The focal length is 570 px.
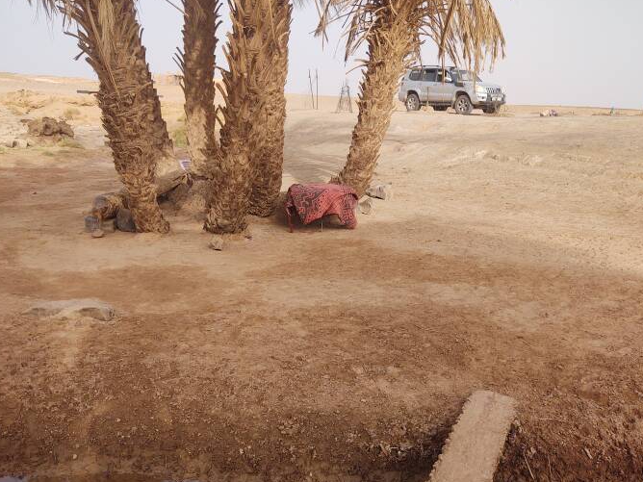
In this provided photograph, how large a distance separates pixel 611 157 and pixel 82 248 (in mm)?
9866

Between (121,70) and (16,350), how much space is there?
12.3ft

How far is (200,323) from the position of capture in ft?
14.8

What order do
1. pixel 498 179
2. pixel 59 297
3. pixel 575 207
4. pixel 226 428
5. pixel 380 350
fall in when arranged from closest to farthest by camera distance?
pixel 226 428 < pixel 380 350 < pixel 59 297 < pixel 575 207 < pixel 498 179

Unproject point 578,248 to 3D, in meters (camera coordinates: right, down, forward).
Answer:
(3.11, 0.09, 6.78)

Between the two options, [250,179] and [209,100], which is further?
[209,100]

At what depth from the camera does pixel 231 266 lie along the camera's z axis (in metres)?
6.18

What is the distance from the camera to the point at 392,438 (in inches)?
126

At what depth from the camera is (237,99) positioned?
6.70 metres

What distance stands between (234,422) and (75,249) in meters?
4.24

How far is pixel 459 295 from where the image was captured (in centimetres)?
517

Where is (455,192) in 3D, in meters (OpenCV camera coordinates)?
(2.57, -0.92, 10.79)

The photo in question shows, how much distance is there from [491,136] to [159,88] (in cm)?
3723

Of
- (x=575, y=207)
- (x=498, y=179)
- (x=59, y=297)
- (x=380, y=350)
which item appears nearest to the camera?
(x=380, y=350)

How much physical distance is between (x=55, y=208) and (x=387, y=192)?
559 cm

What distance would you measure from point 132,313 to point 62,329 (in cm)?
59

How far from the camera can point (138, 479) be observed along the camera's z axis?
3020 millimetres

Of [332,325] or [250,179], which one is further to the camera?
[250,179]

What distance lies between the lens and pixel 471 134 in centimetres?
1566

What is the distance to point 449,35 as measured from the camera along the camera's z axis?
27.2 feet

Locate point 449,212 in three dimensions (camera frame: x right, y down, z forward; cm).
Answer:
(206, -47, 913)

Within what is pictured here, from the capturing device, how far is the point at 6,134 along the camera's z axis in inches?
675

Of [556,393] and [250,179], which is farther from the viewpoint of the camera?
[250,179]
